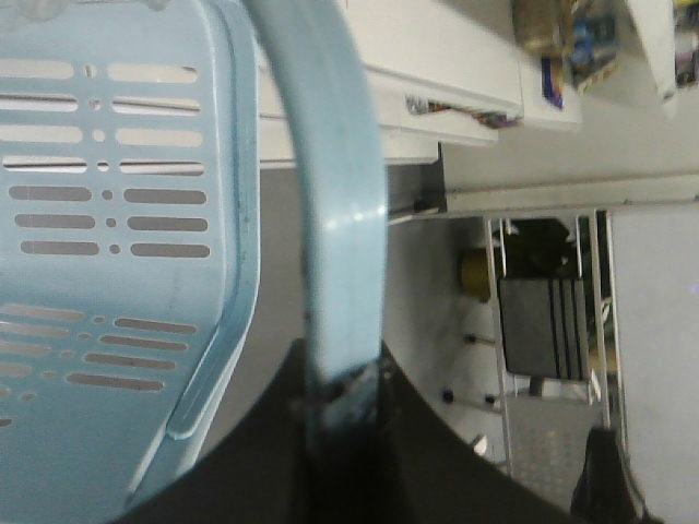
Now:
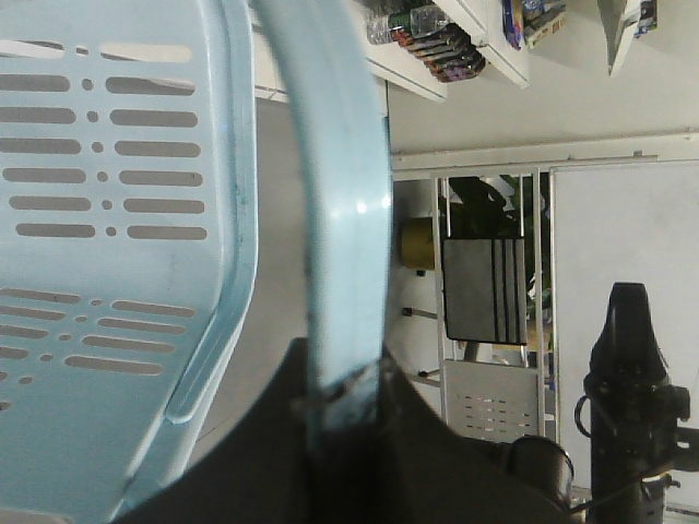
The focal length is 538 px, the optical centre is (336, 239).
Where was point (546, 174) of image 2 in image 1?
[603, 214]
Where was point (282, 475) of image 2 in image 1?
on the gripper
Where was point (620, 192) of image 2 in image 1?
[680, 237]
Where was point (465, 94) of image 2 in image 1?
[517, 131]
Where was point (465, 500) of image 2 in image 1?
on the gripper
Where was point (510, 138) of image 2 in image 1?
[565, 174]
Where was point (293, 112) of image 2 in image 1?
moved
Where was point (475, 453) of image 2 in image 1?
on the gripper
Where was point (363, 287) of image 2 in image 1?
moved
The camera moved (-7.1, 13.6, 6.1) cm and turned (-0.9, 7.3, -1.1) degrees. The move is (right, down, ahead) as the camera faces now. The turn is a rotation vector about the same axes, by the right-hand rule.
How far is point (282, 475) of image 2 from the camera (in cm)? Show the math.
Match in image 1: it moves with the camera, so can't triangulate
Depth by eye ~ 6.7 cm
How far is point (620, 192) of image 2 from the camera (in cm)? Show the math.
Match in image 1: (680, 237)
Lens distortion: small
Without the rotation = (680, 237) rotated by (0.9, -7.3, 1.1) degrees = (590, 234)
Disparity in y = 234 - 192 = 42 px
Pixels from centre = 234 - 239 = -5 px
Depth = (focal length * move down - pixels from centre * move ahead) / disparity = (538 * 13.6 - (-5) * 6.1) / 42 = (7316.8 - (-30.5)) / 42 = 7347.3 / 42 = 174.9 cm
